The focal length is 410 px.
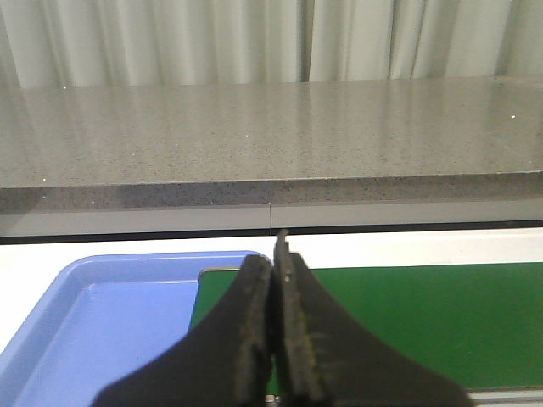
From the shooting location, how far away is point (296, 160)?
2.134 feet

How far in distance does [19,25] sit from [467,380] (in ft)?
4.119

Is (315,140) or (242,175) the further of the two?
(315,140)

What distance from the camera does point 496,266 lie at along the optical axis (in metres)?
0.436

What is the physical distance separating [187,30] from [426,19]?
63.0cm

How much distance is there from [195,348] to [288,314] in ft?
0.072

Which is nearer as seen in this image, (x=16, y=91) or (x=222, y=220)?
(x=222, y=220)

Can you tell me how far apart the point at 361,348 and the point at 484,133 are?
2.443 ft

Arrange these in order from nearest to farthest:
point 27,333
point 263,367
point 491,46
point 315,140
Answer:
point 263,367
point 27,333
point 315,140
point 491,46

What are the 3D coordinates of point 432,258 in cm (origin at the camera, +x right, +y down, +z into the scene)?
(21.7, 10.0, 56.8)

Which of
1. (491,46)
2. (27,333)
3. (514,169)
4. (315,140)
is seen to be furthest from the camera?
(491,46)

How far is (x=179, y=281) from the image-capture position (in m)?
0.534

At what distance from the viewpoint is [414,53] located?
1.150 m

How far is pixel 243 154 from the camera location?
0.684 metres

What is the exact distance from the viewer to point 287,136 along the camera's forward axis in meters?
0.759

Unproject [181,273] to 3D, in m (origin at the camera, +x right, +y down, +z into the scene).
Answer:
(-0.116, 0.114, 0.535)

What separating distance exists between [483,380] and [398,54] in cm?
99.6

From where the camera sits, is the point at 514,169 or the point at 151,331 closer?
the point at 151,331

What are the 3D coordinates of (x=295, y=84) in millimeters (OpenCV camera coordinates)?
(65, -279, 1156)

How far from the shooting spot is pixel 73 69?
113.7cm

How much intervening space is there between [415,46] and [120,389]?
48.21 inches

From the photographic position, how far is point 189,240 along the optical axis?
0.630 metres

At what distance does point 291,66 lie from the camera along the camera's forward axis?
1154mm
